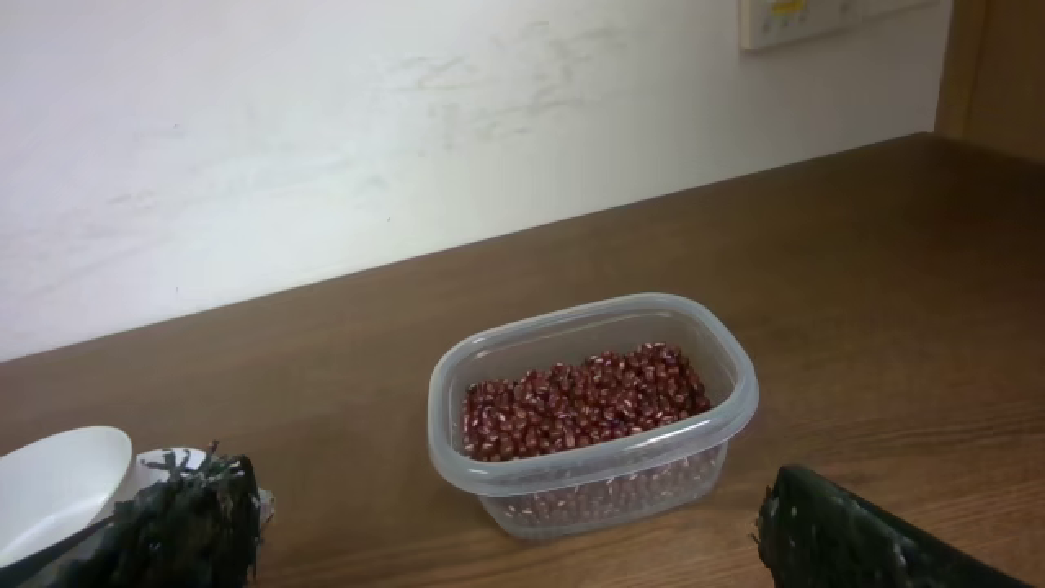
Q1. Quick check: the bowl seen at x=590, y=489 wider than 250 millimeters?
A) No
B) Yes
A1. A

